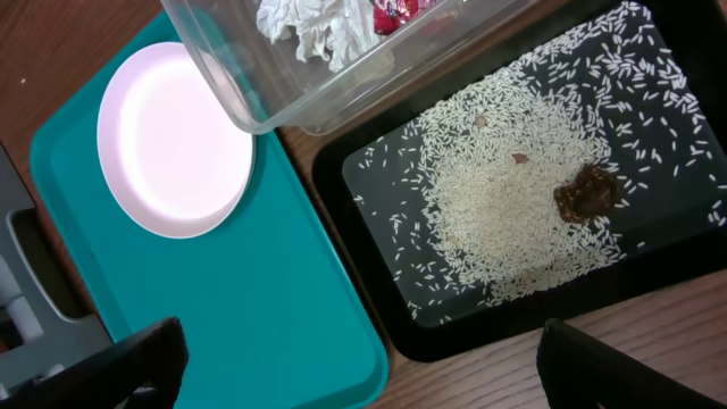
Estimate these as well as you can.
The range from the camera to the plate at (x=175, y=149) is 37.0 cm.
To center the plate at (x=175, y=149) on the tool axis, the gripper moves 18.8 cm to the left and 3.3 cm down.
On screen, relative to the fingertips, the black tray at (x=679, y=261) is higher.
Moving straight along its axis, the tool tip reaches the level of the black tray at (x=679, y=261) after 14.4 cm.
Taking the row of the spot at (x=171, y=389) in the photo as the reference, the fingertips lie above it.
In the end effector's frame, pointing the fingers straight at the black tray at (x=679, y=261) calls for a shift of 22.1 cm to the right and 7.1 cm down.
